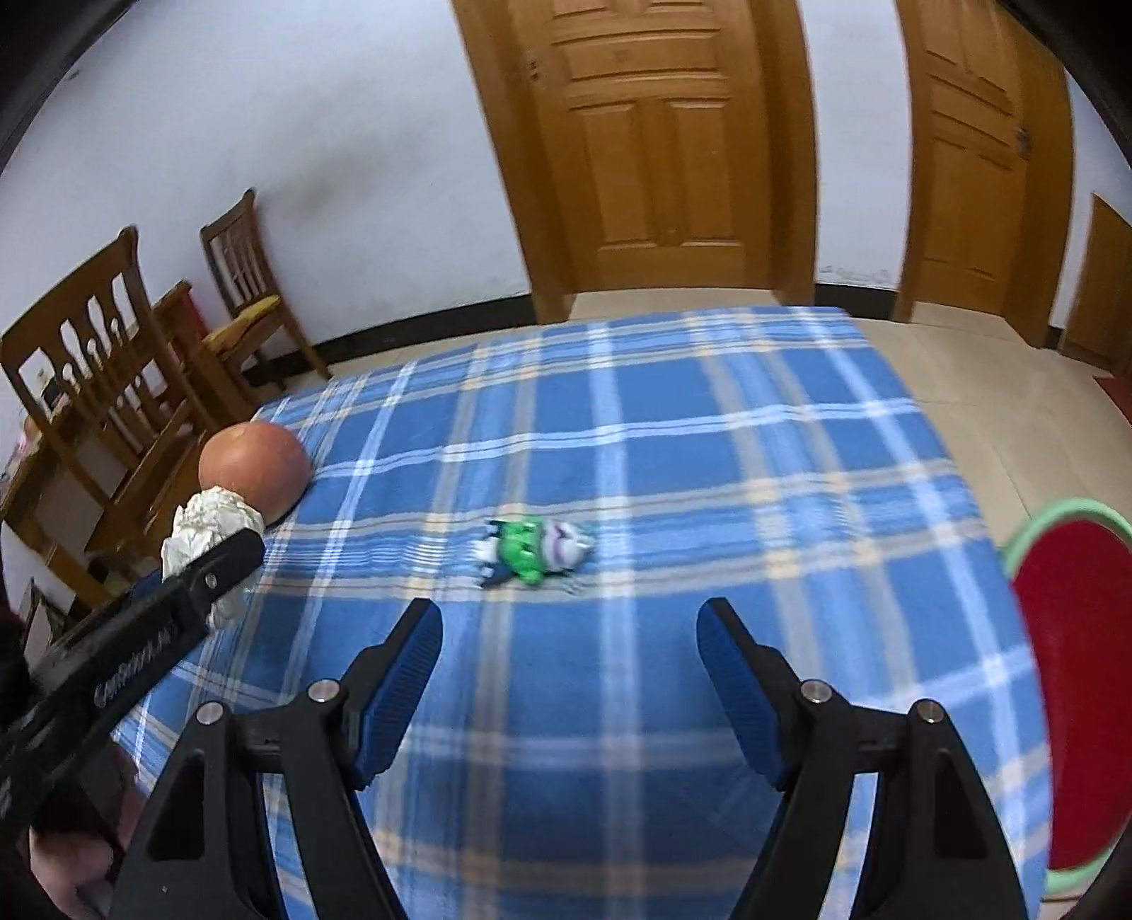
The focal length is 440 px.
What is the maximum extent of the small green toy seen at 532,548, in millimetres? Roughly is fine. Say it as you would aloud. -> Forty-nine millimetres
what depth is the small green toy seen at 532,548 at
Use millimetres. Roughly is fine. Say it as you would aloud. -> One hundred sixty-five millimetres
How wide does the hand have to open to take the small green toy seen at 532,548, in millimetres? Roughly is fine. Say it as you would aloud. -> Twenty-seven millimetres
